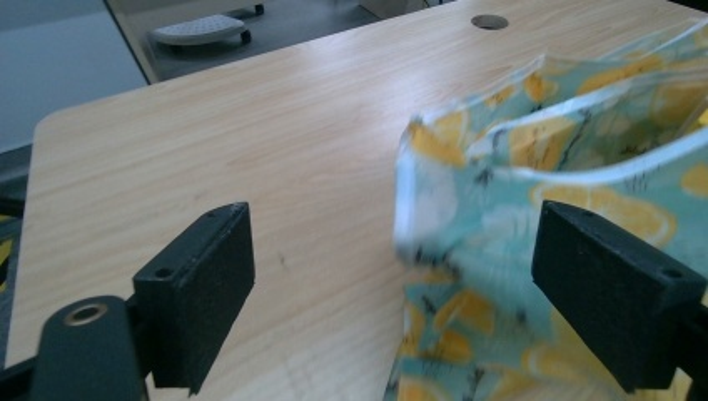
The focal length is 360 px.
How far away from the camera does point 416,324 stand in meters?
0.205

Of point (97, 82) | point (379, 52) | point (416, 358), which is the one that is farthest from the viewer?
point (97, 82)

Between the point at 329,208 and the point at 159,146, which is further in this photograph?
the point at 159,146

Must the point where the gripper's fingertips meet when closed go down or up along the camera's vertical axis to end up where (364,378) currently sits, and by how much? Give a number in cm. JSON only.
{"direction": "down", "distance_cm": 9.1}

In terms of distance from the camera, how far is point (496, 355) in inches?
7.32

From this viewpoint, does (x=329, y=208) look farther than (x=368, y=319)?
Yes

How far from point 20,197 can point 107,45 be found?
554 mm

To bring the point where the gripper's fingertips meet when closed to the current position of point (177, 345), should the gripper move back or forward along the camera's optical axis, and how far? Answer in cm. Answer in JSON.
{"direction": "back", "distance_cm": 4.8}

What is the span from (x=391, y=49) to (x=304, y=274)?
325mm

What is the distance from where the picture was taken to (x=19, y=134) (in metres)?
1.139

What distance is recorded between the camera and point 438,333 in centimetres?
19.5

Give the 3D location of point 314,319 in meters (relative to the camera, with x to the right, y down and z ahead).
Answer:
(-0.024, 0.074, 0.224)

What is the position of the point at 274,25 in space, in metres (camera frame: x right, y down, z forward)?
(-0.413, -0.907, 1.872)

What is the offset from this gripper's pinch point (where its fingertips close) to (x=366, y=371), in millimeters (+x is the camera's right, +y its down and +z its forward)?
(-3, 88, 89)

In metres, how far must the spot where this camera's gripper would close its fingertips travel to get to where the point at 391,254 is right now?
0.143

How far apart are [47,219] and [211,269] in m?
0.305

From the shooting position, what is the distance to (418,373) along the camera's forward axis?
182 millimetres

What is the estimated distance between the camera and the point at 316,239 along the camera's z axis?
264 millimetres

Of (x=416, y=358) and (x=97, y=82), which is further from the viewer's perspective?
(x=97, y=82)

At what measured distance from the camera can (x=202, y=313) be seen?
7.2 cm

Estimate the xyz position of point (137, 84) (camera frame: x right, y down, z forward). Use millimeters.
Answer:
(-740, -398, 1229)

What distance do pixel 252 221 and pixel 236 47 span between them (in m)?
1.709

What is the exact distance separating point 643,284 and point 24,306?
32.8cm

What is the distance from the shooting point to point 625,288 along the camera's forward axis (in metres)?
0.065

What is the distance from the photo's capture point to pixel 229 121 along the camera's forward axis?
36.5 centimetres

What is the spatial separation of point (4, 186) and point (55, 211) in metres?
1.275

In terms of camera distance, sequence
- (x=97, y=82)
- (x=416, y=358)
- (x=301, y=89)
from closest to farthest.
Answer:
(x=416, y=358)
(x=301, y=89)
(x=97, y=82)
